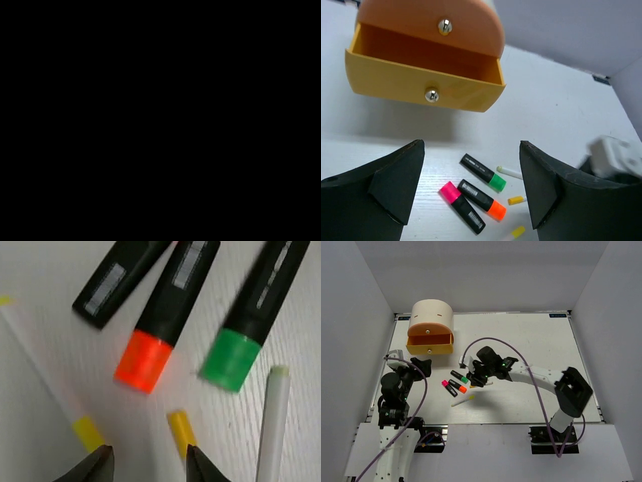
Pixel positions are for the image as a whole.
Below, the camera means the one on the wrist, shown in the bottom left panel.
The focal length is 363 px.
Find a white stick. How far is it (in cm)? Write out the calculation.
Pixel: (272, 429)
Edges: (260, 433), (283, 436)
Apparent size = sqrt((283 - 260)^2 + (436 - 433)^2) = 23 px
True size: about 1.5 cm
Distance from the camera = focal length * true size / apparent size = 363 * 1.5 / 23 = 23.7 cm
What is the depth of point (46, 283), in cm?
23.1
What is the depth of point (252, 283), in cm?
21.7
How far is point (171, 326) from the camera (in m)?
0.218
